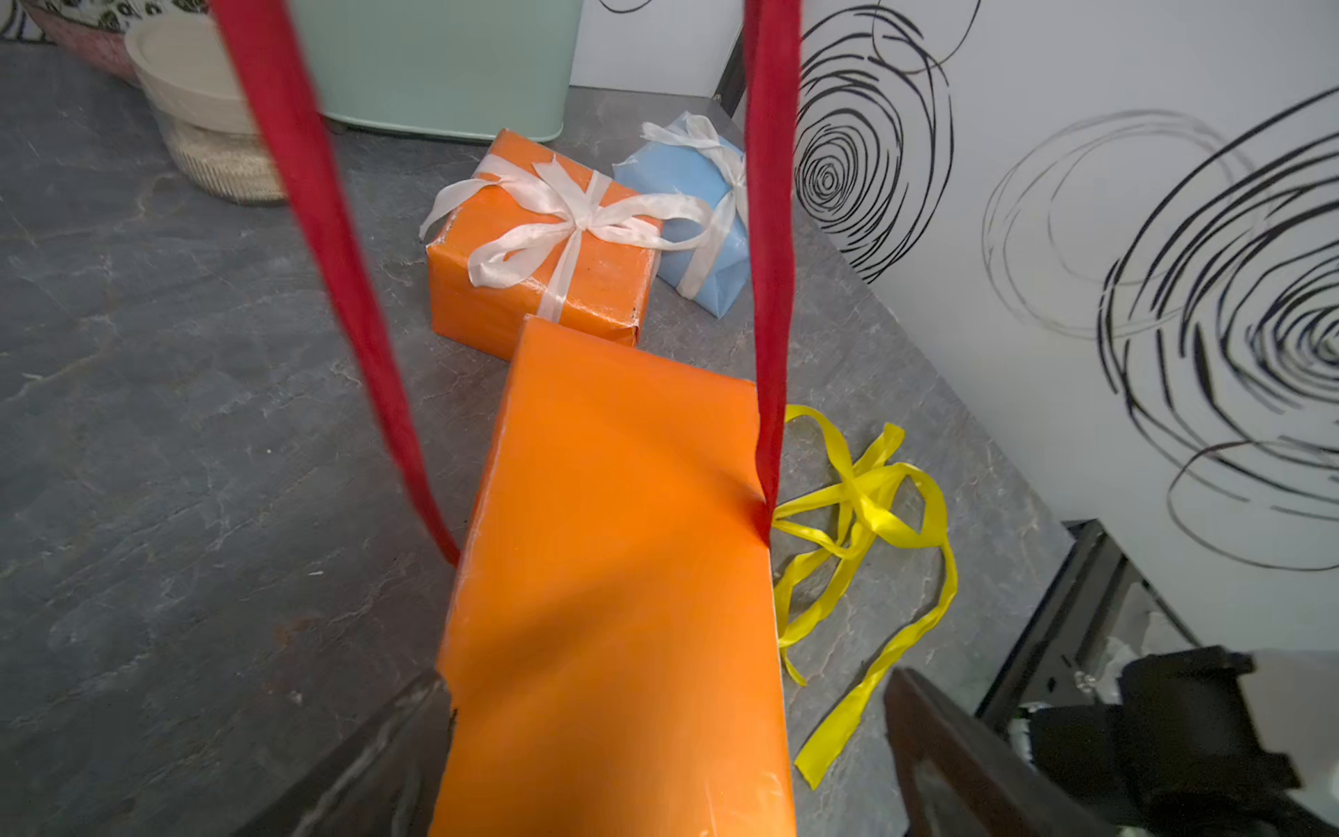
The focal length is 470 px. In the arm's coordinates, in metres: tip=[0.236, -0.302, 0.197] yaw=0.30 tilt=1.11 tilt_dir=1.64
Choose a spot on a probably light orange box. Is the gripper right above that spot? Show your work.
Probably light orange box: pixel (623, 543)
Going straight down, the gripper lands at: (581, 710)
Offset right in the image ≈ 0.010 m
Offset up in the image ≈ 0.049 m
Image right, in the arm's axes = (cos(yaw), sin(yaw)) = (cos(0.30), sin(0.30)) = (0.955, 0.296)
Image up, in the arm's axes = (-sin(yaw), cos(yaw)) = (-0.296, 0.955)
Move = offset right * image right + offset up * image up = 0.010 * (0.955, 0.296) + 0.049 * (-0.296, 0.955) = (-0.005, 0.050) m
New position = tip + move = (0.236, -0.302) + (-0.005, 0.050) = (0.231, -0.252) m
Length of the move = sqrt((-0.005)^2 + 0.050^2) = 0.050 m
Lined up (within 0.02 m)? 0.050 >= 0.02, so no
